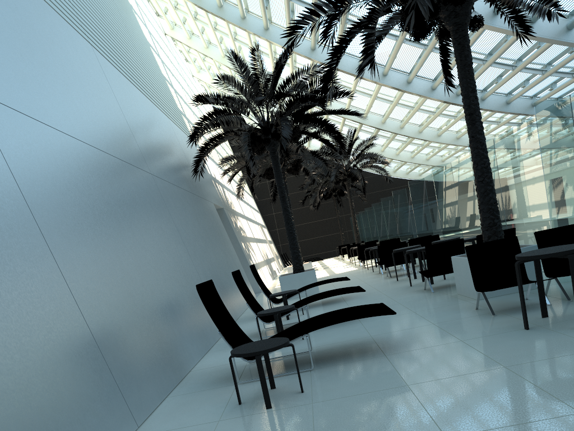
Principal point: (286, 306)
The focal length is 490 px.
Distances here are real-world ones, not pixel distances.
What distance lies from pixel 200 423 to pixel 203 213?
929 cm

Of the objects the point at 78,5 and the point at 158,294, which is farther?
the point at 78,5

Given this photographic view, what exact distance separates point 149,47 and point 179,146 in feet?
18.1

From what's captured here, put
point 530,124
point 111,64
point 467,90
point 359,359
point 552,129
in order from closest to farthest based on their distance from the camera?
1. point 359,359
2. point 552,129
3. point 467,90
4. point 530,124
5. point 111,64

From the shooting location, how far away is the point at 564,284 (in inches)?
284

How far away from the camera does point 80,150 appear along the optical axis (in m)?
6.10

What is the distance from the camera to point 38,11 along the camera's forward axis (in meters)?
6.85

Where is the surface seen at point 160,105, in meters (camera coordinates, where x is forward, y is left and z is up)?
(13.51, 3.51, 5.56)

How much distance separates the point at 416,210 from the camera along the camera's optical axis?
1552 cm

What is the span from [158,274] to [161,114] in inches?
309

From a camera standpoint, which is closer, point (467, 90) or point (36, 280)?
point (36, 280)

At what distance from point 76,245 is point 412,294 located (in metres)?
6.40

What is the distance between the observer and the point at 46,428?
129 inches

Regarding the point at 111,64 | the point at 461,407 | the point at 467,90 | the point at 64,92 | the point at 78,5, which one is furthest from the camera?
the point at 111,64

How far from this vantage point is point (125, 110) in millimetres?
9329

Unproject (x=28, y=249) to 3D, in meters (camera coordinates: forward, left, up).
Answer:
(4.00, 2.11, 0.47)

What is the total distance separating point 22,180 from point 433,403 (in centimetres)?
398

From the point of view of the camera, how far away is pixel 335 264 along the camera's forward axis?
27.0m

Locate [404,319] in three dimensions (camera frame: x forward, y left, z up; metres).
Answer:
(7.05, -1.69, -0.19)

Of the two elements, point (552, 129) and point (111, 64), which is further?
point (111, 64)

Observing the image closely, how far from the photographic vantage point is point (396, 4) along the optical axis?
9.05 metres

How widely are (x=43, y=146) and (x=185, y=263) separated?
3.81 meters

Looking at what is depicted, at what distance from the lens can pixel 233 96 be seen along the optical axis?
14.0m
